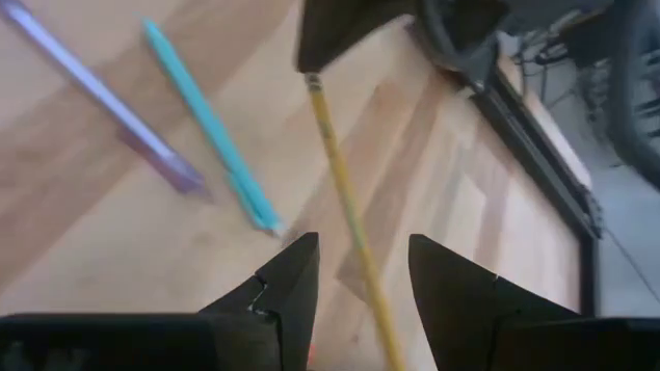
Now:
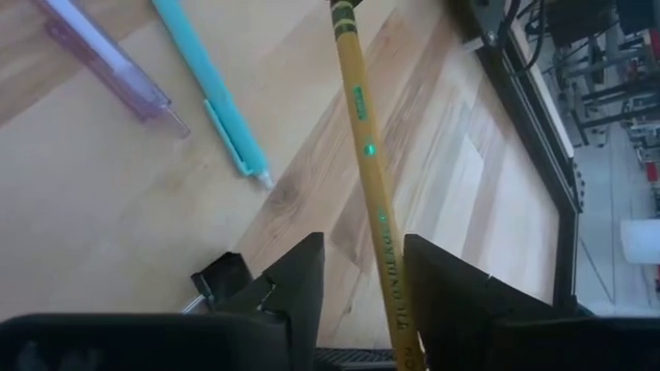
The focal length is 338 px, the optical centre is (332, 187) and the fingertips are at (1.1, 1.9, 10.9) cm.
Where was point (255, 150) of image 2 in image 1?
[269, 207]
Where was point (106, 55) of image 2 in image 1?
[157, 149]
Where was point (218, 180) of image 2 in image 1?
[240, 237]
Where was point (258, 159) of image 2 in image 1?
[272, 214]
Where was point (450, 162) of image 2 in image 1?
[449, 200]
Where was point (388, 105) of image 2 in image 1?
[384, 157]
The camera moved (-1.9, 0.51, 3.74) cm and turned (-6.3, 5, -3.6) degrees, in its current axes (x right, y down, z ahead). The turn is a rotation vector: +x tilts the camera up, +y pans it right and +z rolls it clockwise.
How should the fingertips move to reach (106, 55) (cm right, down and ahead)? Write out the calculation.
In image 1: (157, 149)
Lens distortion: small
With the camera's turn undone = (157, 149) rotated by (6.3, -5, 3.6) degrees = (118, 95)
Shift in y = 95 - 55 = 40 px
Pixels from centre = 95 - 187 = -92 px
Depth = (focal length × move down - pixels from centre × move ahead) / shift = (338 × 0.51 - (-92) × 3.74) / 40 = (172.38 - (-344.08)) / 40 = 516.46 / 40 = 12.9 cm
Right of the camera = (x - centre x) × depth / focal length = (106 - 332) × 12.9 / 338 = -8.6 cm
Down from the camera = (y - centre y) × depth / focal length = (55 - 187) × 12.9 / 338 = -5.0 cm
Offset = (right, down, depth) - fingertips = (-8.6, -5.0, 12.9) - (1.1, 1.9, 10.9) = (-9.7, -6.9, 2.0) cm
Would the fingertips close on that exact spot? no
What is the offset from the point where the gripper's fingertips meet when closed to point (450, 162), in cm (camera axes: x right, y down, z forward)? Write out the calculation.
In image 1: (449, 200)
Lens distortion: small
With the camera's turn undone = (449, 200) rotated by (6.3, -5, 3.6) degrees = (417, 169)
Shift in x = 417 - 450 = -33 px
Pixels from centre = 417 - 332 = 85 px
Depth = (focal length × move right - pixels from centre × move ahead) / shift = (338 × (-1.9) - 85 × 3.74) / (-33) = (-642.2 - 317.9) / (-33) = -960.1 / (-33) = 29.1 cm
Right of the camera = (x - centre x) × depth / focal length = (450 - 332) × 29.1 / 338 = 10.2 cm
Down from the camera = (y - centre y) × depth / focal length = (162 - 187) × 29.1 / 338 = -2.2 cm
Offset = (right, down, depth) - fingertips = (10.2, -2.2, 29.1) - (1.1, 1.9, 10.9) = (9.1, -4.1, 18.2) cm
Would the fingertips close on that exact spot? no
